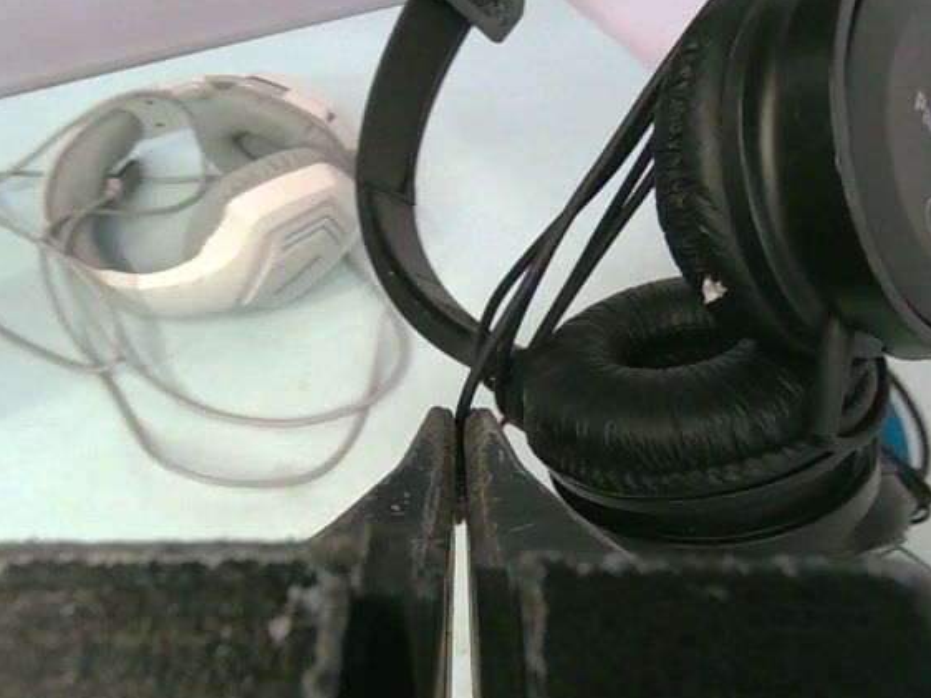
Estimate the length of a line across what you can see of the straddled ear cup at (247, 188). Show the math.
Real size ≈ 8.9 cm
Edge pixels: (186, 232), (307, 147)
Size in the image = √((307 - 186)² + (232 - 147)²) = 148 px
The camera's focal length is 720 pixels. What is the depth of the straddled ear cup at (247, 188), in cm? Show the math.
Distance = focal length · real size / size in the image = 720 · 8.9 / 148 = 43.3 cm
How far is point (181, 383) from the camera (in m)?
0.441
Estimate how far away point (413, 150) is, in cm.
20.3
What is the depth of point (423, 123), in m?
0.204
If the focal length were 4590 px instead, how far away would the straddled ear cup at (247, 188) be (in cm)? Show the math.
Distance = focal length · real size / size in the image = 4590 · 8.9 / 148 = 276.0 cm
